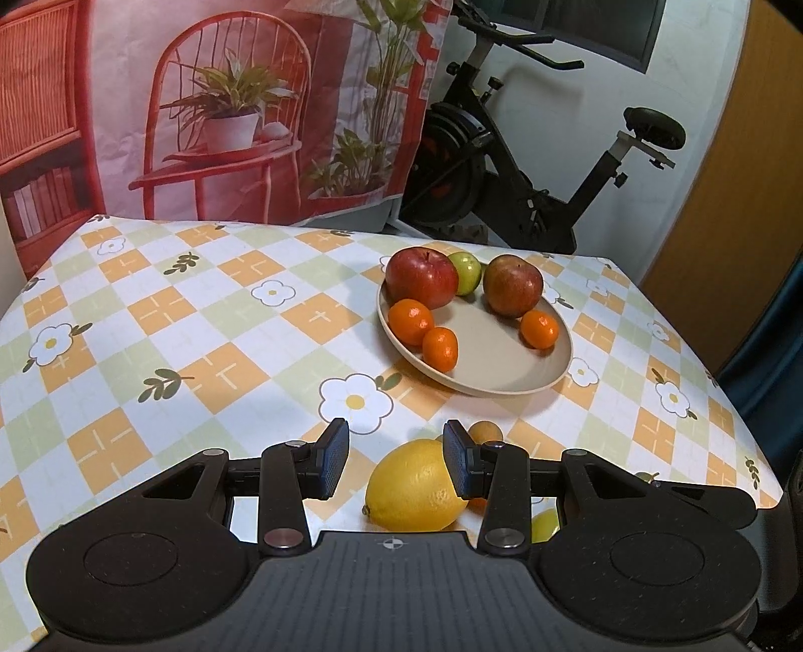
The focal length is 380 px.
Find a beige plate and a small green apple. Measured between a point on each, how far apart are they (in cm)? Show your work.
Beige plate: at (495, 363), depth ≈ 33.4 cm
Small green apple: at (470, 270), depth ≈ 37.5 cm
Gap across the image ≈ 9.3 cm
Depth gap = 37.5 − 33.4 = 4.1 cm
Straight-line distance = √(gap across the image² + depth gap²) = √(9.3² + 4.1²) = 10.2 cm
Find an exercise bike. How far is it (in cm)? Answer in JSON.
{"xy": [450, 182], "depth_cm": 129.1}
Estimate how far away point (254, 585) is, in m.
0.045
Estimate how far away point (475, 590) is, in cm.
4.6
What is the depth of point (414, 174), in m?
1.349
